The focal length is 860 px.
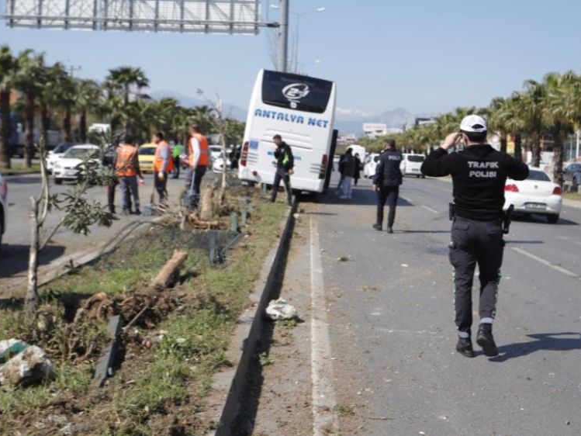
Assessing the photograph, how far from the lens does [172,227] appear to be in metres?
11.1

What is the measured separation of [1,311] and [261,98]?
58.3 ft

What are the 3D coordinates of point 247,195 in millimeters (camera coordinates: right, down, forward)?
(-1135, -599, 22481)

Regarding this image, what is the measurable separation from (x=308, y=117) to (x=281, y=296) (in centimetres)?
1498

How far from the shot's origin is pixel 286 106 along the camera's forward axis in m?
24.2

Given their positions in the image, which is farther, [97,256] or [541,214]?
[541,214]

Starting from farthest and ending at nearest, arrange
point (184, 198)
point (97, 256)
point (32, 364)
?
point (184, 198) → point (97, 256) → point (32, 364)

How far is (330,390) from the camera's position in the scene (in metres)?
6.08

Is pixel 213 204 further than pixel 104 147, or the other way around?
pixel 213 204

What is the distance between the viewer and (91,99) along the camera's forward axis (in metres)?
65.7

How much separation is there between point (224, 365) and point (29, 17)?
2689 cm

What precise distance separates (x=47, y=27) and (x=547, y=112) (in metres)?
23.2

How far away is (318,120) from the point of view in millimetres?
24206

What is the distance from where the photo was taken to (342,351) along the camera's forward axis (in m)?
7.19

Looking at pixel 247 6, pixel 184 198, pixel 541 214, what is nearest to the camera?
pixel 184 198

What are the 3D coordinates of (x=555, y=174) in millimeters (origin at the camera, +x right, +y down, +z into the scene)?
(12737, -2105, 40830)

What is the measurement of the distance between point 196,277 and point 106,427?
5019mm

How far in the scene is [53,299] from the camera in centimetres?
726

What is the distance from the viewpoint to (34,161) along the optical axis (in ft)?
180

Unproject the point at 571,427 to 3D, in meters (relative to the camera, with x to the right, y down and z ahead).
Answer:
(1.77, 1.32, 5.36)

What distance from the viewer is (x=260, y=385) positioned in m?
6.19

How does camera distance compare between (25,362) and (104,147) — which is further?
(104,147)

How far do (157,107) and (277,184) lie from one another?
5901 cm
